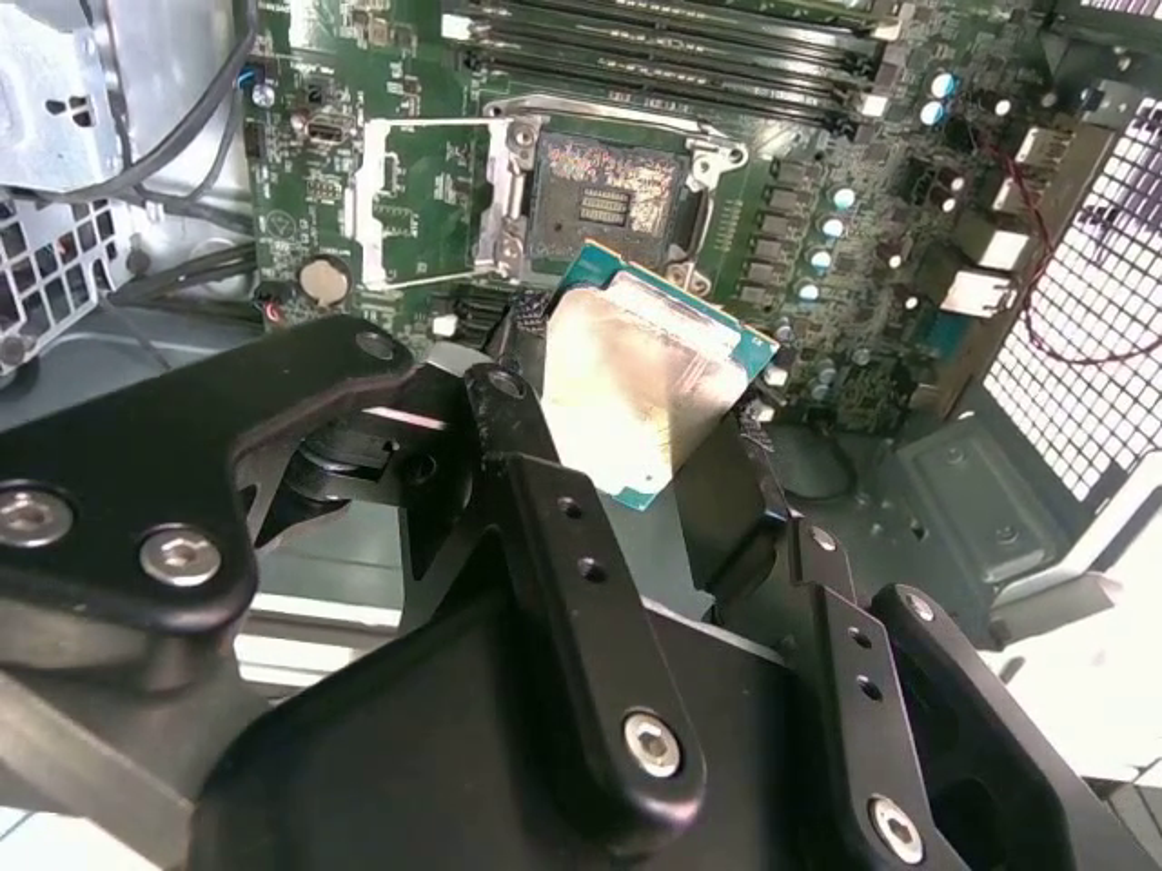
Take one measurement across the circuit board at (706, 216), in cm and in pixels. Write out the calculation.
Physical size ~ 28.8 cm
Opposite edges: (256, 216), (961, 216)
Size in the image = 961 - 256 = 705 px
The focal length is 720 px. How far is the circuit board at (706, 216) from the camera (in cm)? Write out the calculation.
Depth = focal length * physical size / size in the image = 720 * 28.8 / 705 = 29.4 cm
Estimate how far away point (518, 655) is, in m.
0.073
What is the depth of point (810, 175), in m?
0.282
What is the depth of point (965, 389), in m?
0.303
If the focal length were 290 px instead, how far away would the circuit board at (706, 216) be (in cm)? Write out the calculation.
Depth = focal length * physical size / size in the image = 290 * 28.8 / 705 = 11.8 cm
